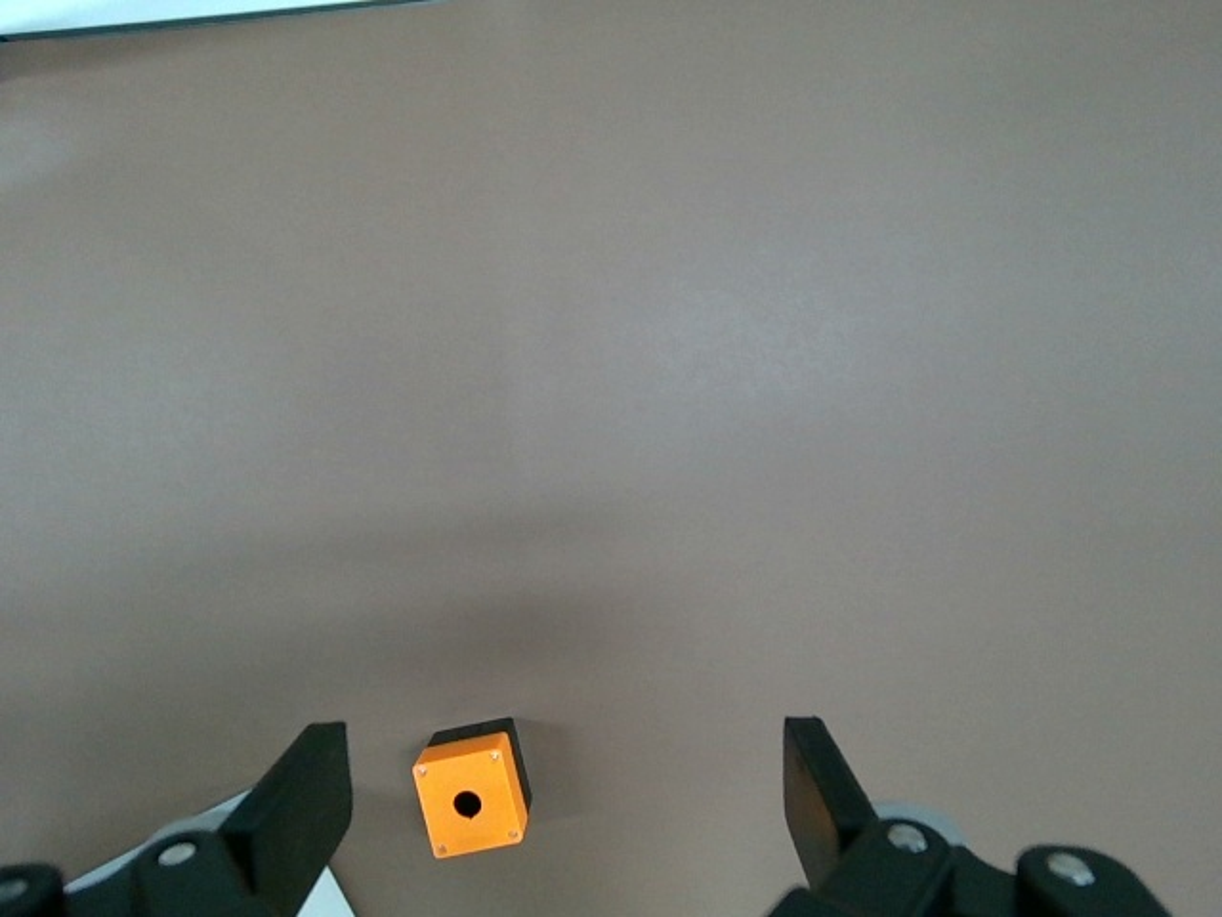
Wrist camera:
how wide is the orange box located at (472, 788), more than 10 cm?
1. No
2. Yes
1

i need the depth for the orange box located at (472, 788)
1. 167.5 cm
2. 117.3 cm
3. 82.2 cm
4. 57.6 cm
4

